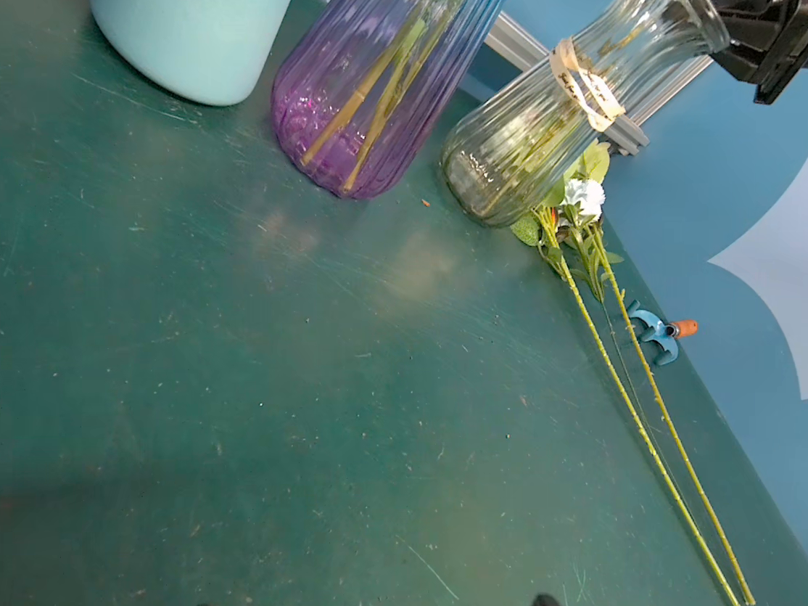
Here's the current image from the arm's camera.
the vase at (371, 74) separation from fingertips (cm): 25.6
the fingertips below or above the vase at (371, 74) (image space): below
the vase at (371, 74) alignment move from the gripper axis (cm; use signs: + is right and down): [-0.2, -8.1]
